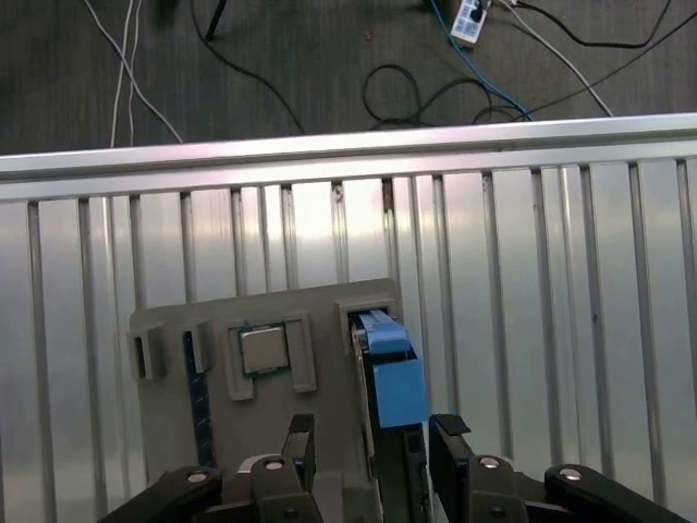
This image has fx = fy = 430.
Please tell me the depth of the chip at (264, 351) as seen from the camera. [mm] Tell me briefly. I'd say 319 mm.
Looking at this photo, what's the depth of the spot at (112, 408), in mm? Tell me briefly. Approximately 335 mm.
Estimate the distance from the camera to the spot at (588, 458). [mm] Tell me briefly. It's about 340 mm away.
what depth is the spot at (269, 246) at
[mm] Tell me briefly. The spot at (269, 246) sits about 339 mm away.
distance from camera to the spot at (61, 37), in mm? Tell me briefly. 1183 mm, roughly.
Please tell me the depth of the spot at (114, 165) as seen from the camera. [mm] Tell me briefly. That's 337 mm.
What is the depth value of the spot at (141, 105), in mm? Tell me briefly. I'd estimate 1181 mm.
